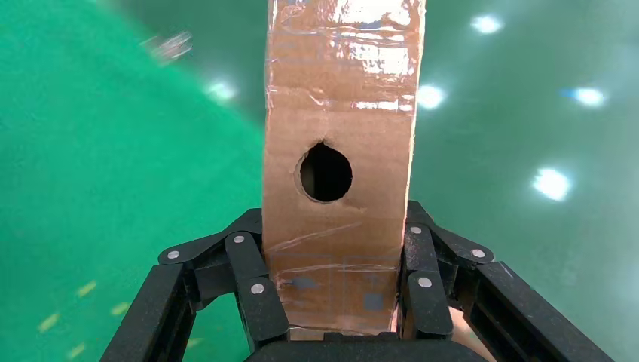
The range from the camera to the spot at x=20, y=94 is 55 cm.
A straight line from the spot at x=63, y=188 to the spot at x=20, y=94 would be 19 cm long.
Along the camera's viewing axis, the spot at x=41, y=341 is 48 cm out.
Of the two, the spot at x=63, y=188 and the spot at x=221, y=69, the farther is the spot at x=221, y=69.
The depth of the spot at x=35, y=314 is 49 cm.
